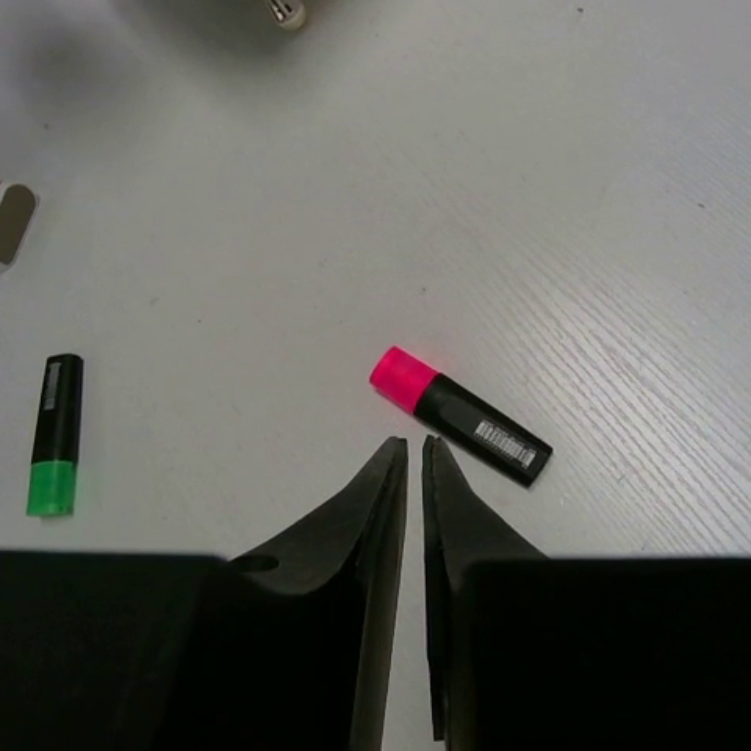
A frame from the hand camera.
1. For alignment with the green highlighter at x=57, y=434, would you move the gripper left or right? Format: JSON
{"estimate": "left"}
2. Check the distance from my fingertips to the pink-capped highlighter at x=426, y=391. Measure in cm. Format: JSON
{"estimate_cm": 17.8}
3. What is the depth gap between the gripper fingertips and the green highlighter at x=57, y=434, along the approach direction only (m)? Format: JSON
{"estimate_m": 0.136}
